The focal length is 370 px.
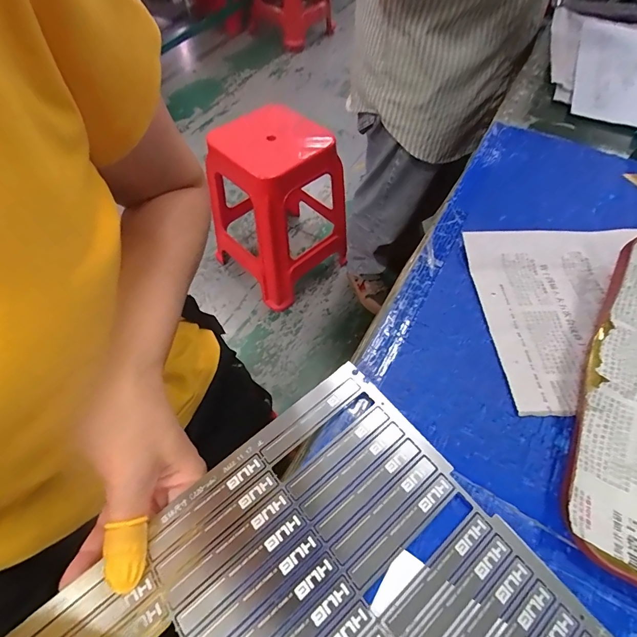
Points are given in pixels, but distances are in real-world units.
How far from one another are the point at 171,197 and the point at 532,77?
0.537m

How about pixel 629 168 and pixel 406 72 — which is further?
pixel 406 72

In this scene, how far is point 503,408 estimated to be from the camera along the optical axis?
9.76 inches

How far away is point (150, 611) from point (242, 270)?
1254mm

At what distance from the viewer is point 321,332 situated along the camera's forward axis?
1.224 m

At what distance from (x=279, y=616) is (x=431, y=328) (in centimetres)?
20.3

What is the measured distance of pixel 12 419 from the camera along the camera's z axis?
0.595 feet

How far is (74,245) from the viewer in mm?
192

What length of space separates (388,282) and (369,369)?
1.044m

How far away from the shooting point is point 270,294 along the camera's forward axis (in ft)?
4.056

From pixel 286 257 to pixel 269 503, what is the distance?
3.159 ft

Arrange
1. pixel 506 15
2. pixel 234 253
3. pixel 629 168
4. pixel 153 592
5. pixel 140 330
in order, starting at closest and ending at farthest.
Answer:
pixel 153 592, pixel 140 330, pixel 629 168, pixel 506 15, pixel 234 253

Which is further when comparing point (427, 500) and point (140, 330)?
point (140, 330)

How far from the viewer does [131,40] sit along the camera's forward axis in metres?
0.213

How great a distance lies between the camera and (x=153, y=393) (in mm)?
235

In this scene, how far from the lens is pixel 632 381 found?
0.798 ft

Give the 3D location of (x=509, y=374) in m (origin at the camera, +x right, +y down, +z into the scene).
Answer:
(0.134, 0.040, 0.263)

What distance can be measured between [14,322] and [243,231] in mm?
1337

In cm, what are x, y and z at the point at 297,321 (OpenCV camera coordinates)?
(-6.9, 0.9, 124.8)

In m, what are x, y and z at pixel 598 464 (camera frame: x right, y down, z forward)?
(0.168, 0.088, 0.224)

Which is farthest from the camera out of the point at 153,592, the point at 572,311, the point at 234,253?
the point at 234,253

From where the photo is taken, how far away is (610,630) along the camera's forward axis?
0.189 metres

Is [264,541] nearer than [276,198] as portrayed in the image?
Yes
